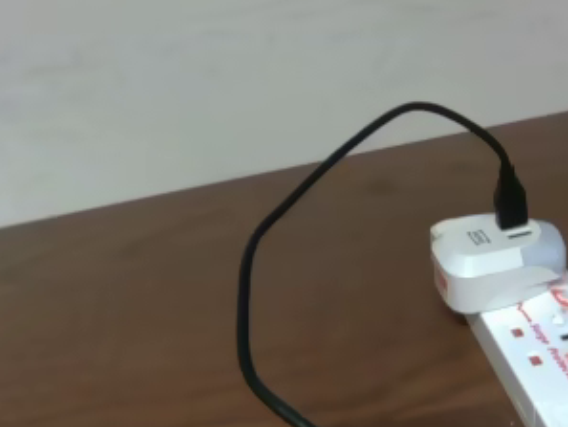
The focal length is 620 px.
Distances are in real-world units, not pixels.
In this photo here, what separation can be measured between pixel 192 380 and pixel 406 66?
0.357 metres

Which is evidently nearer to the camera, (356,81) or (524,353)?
(524,353)

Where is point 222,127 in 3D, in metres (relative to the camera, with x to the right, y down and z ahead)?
(-0.057, -0.080, 0.595)

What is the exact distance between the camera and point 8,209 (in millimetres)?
619

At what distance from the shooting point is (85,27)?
0.549 m

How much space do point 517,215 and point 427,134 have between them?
28.9cm

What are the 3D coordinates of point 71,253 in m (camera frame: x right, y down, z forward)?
(-0.187, 0.036, 0.551)

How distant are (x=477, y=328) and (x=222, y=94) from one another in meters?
0.338

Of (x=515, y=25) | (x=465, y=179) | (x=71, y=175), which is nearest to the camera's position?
(x=465, y=179)

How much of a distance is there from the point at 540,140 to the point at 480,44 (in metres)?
0.103

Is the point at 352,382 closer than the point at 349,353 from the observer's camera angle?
Yes

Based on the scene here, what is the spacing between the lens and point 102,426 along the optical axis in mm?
351

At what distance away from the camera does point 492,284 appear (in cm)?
32.4

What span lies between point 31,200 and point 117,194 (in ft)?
0.276

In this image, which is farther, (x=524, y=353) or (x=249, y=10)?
(x=249, y=10)

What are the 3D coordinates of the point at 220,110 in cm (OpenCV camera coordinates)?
(-5.8, -9.5, 58.7)

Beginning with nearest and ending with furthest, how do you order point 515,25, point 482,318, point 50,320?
point 482,318 → point 50,320 → point 515,25

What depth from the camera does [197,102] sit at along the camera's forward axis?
1.911 feet

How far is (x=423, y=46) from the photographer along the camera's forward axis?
572 millimetres

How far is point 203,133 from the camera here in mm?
596

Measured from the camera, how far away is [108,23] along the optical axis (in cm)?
55.0

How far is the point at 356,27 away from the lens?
0.562m

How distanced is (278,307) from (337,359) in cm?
7.2
